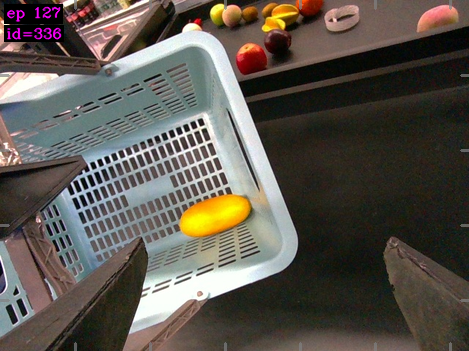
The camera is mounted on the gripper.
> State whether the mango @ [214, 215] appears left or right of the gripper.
left
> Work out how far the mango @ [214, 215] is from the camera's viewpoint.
45.7 cm
